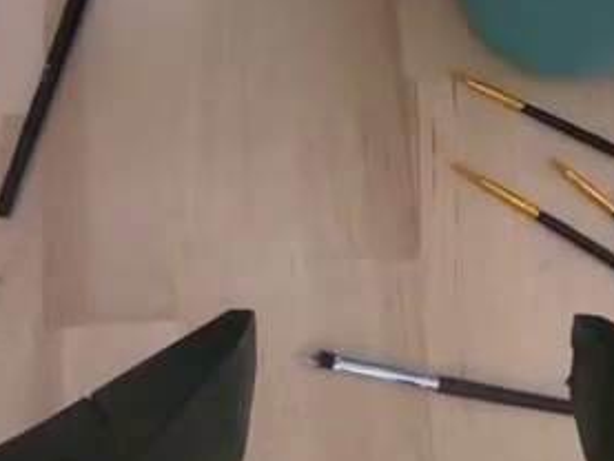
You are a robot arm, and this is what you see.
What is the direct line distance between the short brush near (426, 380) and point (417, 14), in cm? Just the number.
14.9

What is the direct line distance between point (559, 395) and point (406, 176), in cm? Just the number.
10.6

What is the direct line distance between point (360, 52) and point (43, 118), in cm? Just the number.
12.4

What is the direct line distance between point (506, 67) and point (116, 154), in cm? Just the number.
16.2

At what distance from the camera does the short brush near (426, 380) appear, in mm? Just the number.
269

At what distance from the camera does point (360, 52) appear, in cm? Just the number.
29.0

